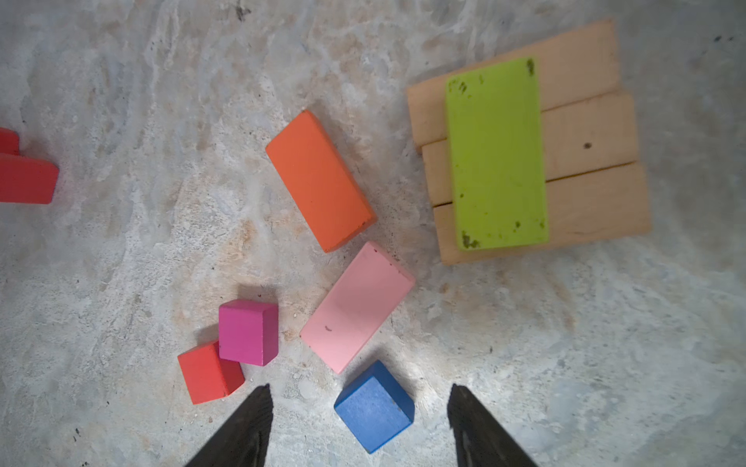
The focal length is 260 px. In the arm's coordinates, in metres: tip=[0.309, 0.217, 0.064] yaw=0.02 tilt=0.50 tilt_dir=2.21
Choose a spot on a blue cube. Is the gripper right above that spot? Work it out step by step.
Blue cube: pixel (374, 406)
Going straight down, the gripper lands at: (384, 346)
Error right in the picture ≈ -0.002 m
Error up in the picture ≈ -0.023 m
Picture right, in the arm's axes = (cos(yaw), sin(yaw)) = (cos(0.02), sin(0.02)) = (1.000, 0.020)
Picture up, in the arm's axes = (-sin(yaw), cos(yaw)) = (-0.020, 1.000)
Move = error right · picture right + error up · picture up = -0.002 · (1.000, 0.020) + (-0.023) · (-0.020, 1.000) = (-0.002, -0.023) m
Target = tip + move = (0.309, 0.217) + (-0.002, -0.023) = (0.307, 0.194) m
Distance to move = √((-0.002)² + (-0.023)²) = 0.023 m
Lined up (within 0.02 m)? 0.023 ≥ 0.02, so no
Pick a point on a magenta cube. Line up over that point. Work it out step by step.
Magenta cube: pixel (247, 320)
Going straight down, the gripper lands at: (384, 346)
Error right in the picture ≈ -0.073 m
Error up in the picture ≈ 0.012 m
Picture right, in the arm's axes = (cos(yaw), sin(yaw)) = (cos(0.02), sin(0.02)) = (1.000, 0.020)
Picture up, in the arm's axes = (-sin(yaw), cos(yaw)) = (-0.020, 1.000)
Move = error right · picture right + error up · picture up = -0.073 · (1.000, 0.020) + 0.012 · (-0.020, 1.000) = (-0.073, 0.011) m
Target = tip + move = (0.309, 0.217) + (-0.073, 0.011) = (0.236, 0.228) m
Distance to move = √((-0.073)² + 0.011²) = 0.074 m
Already lined up (within 0.02 m)? 0.074 ≥ 0.02, so no
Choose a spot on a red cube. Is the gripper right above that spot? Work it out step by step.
Red cube: pixel (213, 376)
Going straight down, the gripper lands at: (384, 346)
Error right in the picture ≈ -0.098 m
Error up in the picture ≈ -0.022 m
Picture right, in the arm's axes = (cos(yaw), sin(yaw)) = (cos(0.02), sin(0.02)) = (1.000, 0.020)
Picture up, in the arm's axes = (-sin(yaw), cos(yaw)) = (-0.020, 1.000)
Move = error right · picture right + error up · picture up = -0.098 · (1.000, 0.020) + (-0.022) · (-0.020, 1.000) = (-0.098, -0.024) m
Target = tip + move = (0.309, 0.217) + (-0.098, -0.024) = (0.211, 0.193) m
Distance to move = √((-0.098)² + (-0.024)²) = 0.101 m
Lined up (within 0.02 m)? 0.101 ≥ 0.02, so no
